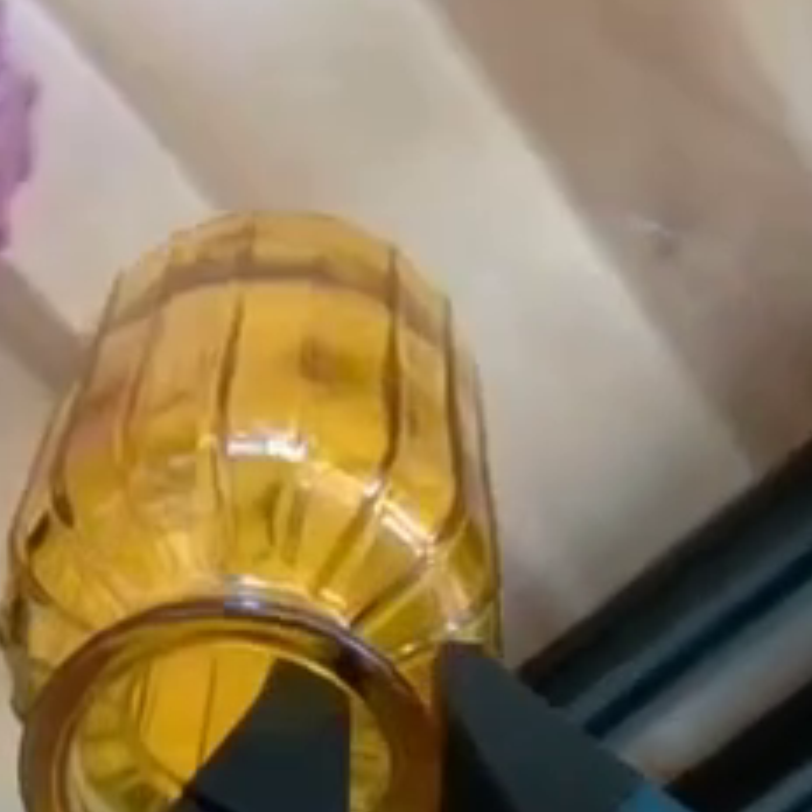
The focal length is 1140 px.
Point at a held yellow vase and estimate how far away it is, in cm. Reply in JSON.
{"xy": [250, 558], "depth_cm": 10.3}
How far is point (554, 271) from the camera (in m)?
0.222
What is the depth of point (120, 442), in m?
0.113
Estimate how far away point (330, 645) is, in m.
0.098
